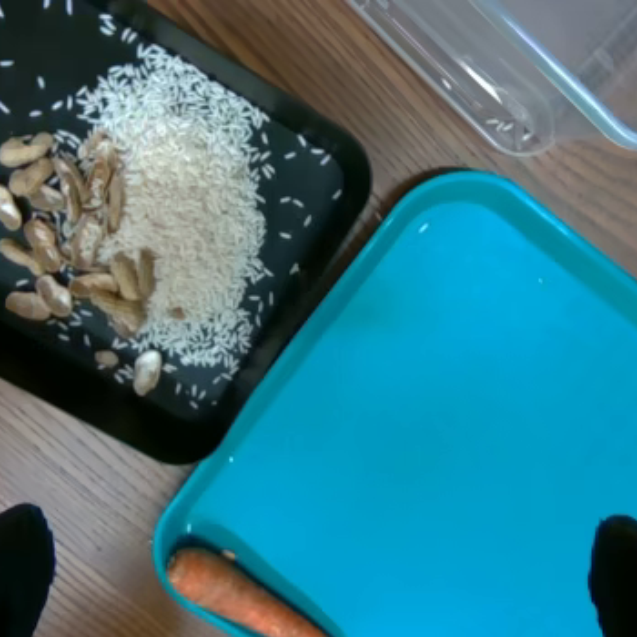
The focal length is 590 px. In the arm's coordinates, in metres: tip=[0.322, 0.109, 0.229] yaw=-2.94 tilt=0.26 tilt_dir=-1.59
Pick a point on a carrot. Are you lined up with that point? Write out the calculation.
Carrot: at (206, 579)
Where the gripper would land: (298, 304)
Gap right in the picture ≈ -0.053 m
Gap up in the picture ≈ -0.155 m
Picture right, in the arm's axes = (cos(yaw), sin(yaw)) = (cos(-2.94), sin(-2.94)) = (-0.980, -0.200)
Picture up, in the arm's axes = (-sin(yaw), cos(yaw)) = (0.200, -0.980)
Move = gap right × picture right + gap up × picture up = -0.053 × (-0.980, -0.200) + (-0.155) × (0.200, -0.980) = (0.021, 0.163) m
Target = tip + move = (0.322, 0.109) + (0.021, 0.163) = (0.343, 0.272) m
Distance to move = √(0.021² + 0.163²) = 0.164 m
Lined up (within 0.02 m)? 0.164 ≥ 0.02, so no
